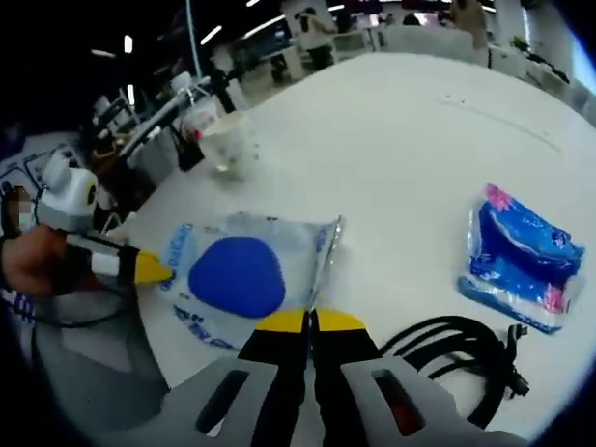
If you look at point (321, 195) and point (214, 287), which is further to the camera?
point (321, 195)

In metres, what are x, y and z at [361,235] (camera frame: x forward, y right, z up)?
(0.164, 0.053, -0.010)

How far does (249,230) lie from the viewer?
8.05 inches

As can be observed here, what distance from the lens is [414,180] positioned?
0.583ft

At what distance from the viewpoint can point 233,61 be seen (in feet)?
9.881

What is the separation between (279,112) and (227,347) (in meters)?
0.443

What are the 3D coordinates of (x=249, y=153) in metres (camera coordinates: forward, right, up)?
(0.253, -0.064, 0.092)

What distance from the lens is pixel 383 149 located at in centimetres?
22.1

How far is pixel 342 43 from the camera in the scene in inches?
69.83

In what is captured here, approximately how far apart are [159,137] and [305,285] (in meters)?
1.639

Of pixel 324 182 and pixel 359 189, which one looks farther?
pixel 324 182

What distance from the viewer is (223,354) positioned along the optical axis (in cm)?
13.5

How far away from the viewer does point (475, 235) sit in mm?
105

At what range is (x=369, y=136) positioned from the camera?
24.5 cm

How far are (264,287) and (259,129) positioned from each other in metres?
0.334

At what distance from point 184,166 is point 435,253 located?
18.16 inches

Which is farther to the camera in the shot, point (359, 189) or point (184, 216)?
point (184, 216)

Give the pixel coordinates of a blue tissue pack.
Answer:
(521, 257)
